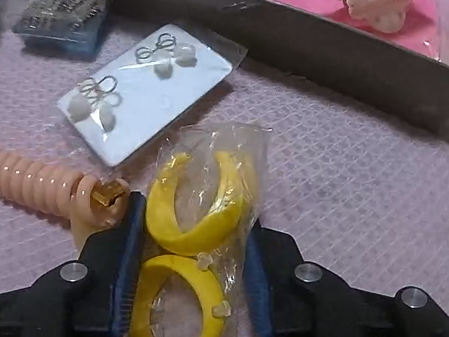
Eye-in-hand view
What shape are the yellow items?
They are curved like open rings or crescents.
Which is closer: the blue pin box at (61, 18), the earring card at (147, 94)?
The earring card is the nearer one.
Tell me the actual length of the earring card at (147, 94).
Maybe 6.2 cm.
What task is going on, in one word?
Grasping
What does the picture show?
A black gripper is around a clear plastic packet of yellow hoop-like items on a light patterned surface, with a white card, a pinkish coil and other small items nearby.
